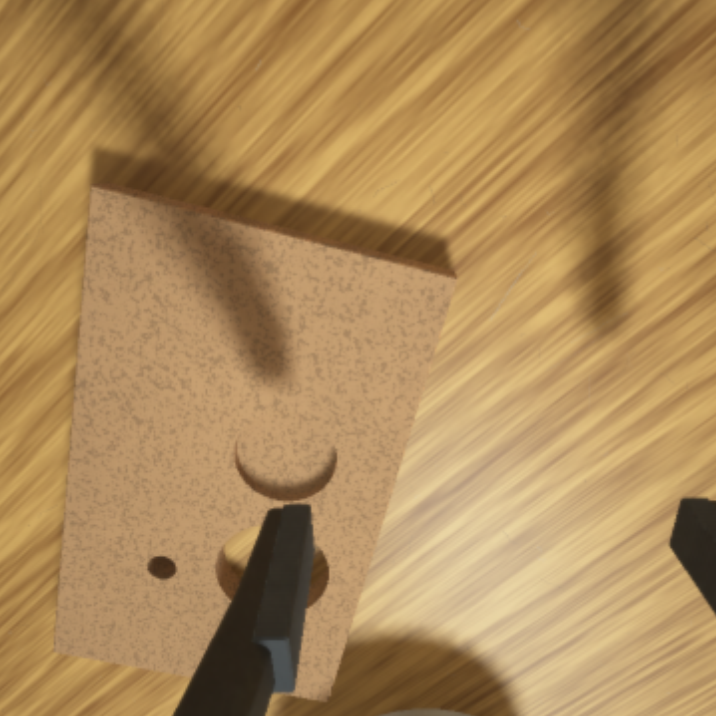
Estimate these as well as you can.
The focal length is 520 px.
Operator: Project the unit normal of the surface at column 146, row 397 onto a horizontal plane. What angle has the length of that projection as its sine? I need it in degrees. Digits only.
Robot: 0
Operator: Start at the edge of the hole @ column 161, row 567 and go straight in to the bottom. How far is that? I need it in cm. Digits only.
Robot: 0.7
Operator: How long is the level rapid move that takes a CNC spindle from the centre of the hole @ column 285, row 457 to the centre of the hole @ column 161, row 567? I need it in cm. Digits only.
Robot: 6.1
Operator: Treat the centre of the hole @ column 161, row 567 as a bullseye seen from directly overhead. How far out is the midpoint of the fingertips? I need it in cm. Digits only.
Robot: 11.0
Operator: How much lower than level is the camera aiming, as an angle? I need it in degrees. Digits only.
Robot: 69
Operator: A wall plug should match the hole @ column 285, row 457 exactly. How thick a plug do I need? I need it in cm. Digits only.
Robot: 3.2
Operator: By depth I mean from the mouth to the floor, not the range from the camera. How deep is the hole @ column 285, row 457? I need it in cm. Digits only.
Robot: 0.4
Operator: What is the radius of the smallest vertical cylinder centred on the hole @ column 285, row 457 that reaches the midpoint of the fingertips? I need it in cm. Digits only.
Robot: 5.7
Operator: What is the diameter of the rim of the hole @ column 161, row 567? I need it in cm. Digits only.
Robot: 1.0
